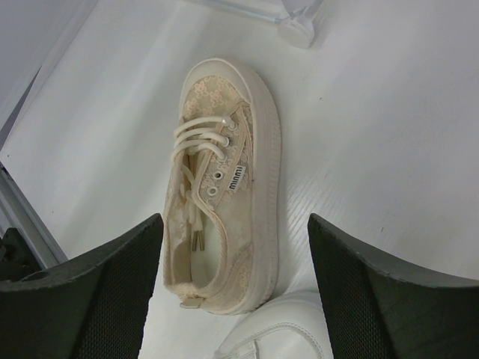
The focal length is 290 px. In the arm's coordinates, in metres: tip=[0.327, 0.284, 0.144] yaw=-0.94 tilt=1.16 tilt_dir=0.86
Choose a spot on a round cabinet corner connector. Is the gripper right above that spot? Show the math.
Round cabinet corner connector: at (296, 30)
Where the gripper would land: (305, 233)
Error right in the picture: about 0.011 m, ignoring height (the point only appears left of the landing spot because of the viewpoint)
Error up in the picture: about 0.190 m
Picture right, in the arm's axes = (cos(yaw), sin(yaw)) = (cos(-0.94), sin(-0.94)) = (0.590, -0.808)
Picture up, in the arm's axes = (-sin(yaw), cos(yaw)) = (0.808, 0.590)
Move = error right * picture right + error up * picture up = 0.011 * (0.590, -0.808) + 0.190 * (0.808, 0.590) = (0.160, 0.103) m
Target = tip + move = (0.327, 0.284) + (0.160, 0.103) = (0.487, 0.387) m
Length of the move = sqrt(0.160^2 + 0.103^2) = 0.190 m
Lined up (within 0.02 m)? 0.190 >= 0.02, so no
